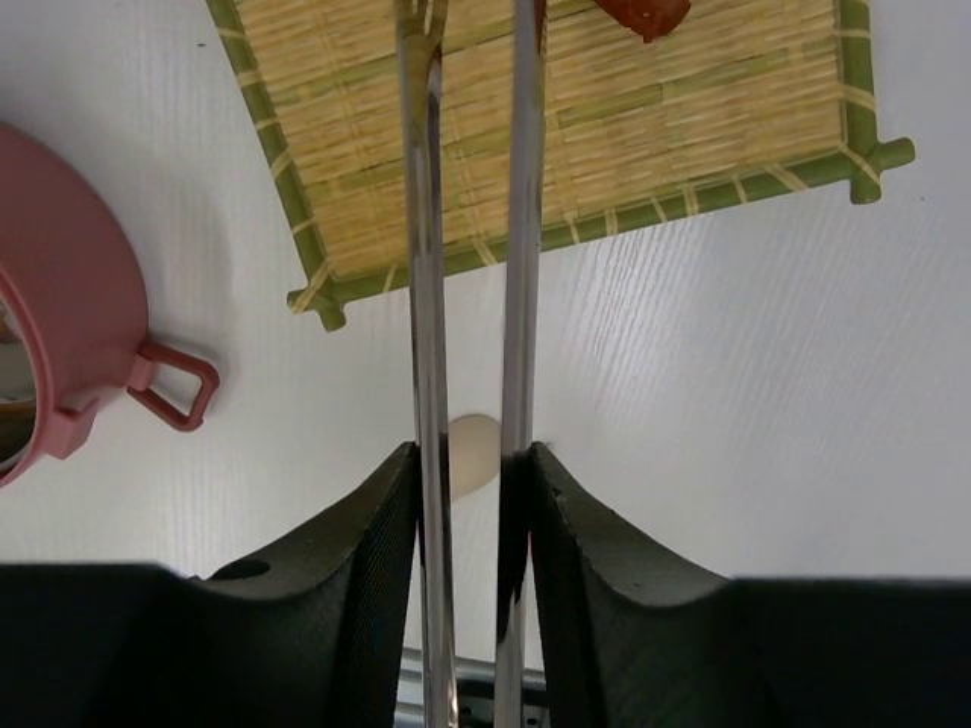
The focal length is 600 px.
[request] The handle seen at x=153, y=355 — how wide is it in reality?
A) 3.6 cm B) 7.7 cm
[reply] A
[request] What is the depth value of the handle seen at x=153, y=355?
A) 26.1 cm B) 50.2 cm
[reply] A
